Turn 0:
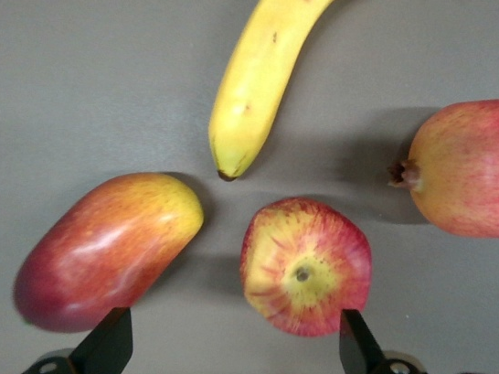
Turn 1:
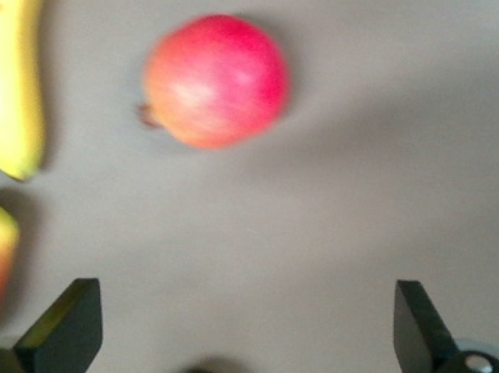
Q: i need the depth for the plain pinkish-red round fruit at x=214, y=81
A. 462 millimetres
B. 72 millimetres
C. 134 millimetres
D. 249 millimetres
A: D.
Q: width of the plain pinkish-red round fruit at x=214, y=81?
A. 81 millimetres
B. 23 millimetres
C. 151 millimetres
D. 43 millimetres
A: A.
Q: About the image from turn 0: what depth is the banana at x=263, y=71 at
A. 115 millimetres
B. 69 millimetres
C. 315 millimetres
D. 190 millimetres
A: D.
